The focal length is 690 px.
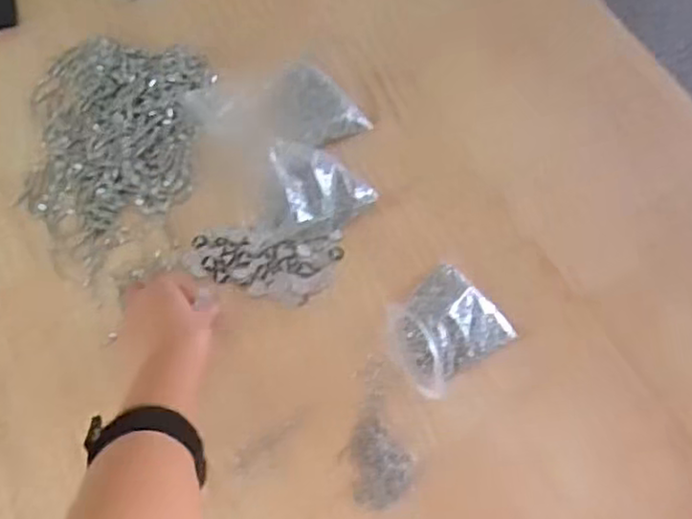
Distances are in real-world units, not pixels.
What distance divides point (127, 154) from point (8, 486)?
0.31 meters

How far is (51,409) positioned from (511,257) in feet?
1.41

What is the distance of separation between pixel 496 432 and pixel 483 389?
3.7cm

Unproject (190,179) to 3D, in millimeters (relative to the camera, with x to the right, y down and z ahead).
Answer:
(-150, -77, 656)

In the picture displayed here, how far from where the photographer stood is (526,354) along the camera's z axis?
612 millimetres

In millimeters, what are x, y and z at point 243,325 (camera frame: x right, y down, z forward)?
(-89, 57, 590)

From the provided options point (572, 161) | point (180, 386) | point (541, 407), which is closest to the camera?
point (180, 386)

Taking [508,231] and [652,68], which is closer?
[508,231]

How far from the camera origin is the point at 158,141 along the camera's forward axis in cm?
66.6

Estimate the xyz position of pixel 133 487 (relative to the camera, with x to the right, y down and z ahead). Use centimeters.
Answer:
(-10.8, 11.6, 34.4)

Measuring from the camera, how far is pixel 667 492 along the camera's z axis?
569mm

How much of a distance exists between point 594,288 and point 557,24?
359 millimetres

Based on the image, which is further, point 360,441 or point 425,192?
point 425,192

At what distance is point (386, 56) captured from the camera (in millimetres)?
772

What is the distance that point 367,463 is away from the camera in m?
0.55

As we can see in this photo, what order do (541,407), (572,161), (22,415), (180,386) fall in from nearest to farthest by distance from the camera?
(180,386) → (22,415) → (541,407) → (572,161)

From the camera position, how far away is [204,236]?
62.8cm

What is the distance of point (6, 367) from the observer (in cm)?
55.8

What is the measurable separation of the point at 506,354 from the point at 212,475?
27.1cm

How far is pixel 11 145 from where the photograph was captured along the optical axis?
651mm

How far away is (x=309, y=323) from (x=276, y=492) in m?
0.14

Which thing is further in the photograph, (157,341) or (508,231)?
(508,231)

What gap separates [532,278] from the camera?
2.130 feet
